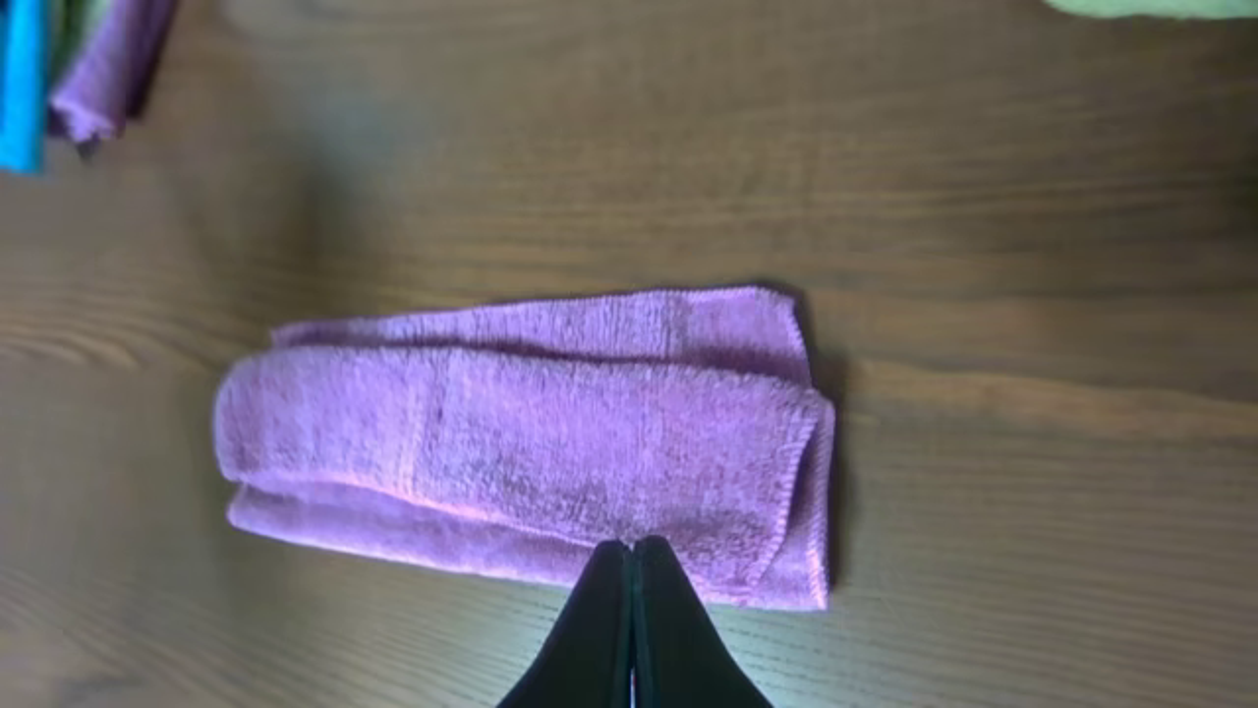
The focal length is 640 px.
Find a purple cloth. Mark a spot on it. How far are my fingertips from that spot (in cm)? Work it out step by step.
Where the fingertips would meet: at (621, 585), depth ~ 9.5 cm
Purple cloth: at (468, 441), depth ~ 29.5 cm
Ahead = object depth - fingertip depth = 29.5 - 9.5 = 20.0 cm
Right of the fingertips ~ -7.1 cm
Down from the fingertips ~ 0.7 cm
Total distance = sqrt(ahead**2 + right**2 + down**2) = sqrt(20.0**2 + (-7.1)**2 + 0.7**2) = 21.2 cm
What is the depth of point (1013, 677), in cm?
20.4
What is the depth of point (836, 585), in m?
0.23
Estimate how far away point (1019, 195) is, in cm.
22.3
